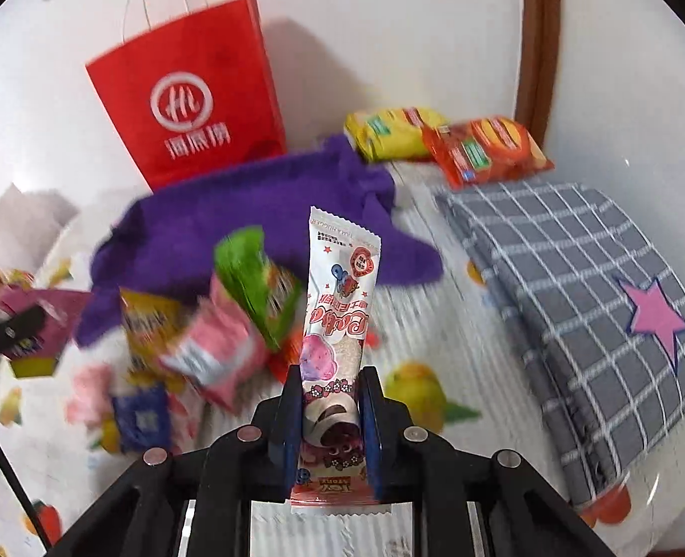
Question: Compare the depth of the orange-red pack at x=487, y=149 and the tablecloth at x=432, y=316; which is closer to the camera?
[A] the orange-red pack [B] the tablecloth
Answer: [B]

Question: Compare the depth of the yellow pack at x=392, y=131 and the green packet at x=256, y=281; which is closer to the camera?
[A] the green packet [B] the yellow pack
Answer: [A]

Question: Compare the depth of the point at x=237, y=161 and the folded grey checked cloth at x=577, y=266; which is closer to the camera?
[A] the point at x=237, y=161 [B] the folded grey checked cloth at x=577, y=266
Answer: [B]

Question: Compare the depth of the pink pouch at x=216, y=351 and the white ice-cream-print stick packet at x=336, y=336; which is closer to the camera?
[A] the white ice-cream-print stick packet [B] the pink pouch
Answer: [A]

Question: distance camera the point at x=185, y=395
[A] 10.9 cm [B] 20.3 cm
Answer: [B]

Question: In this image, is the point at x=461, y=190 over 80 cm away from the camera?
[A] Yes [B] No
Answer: [B]

